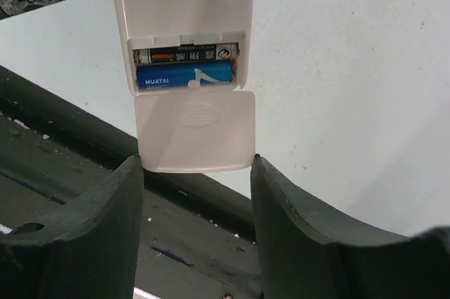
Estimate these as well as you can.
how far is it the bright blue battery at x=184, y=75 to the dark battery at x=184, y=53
approx. 0.9 cm

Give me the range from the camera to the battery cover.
approx. 14.5 cm

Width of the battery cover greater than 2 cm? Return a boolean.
true

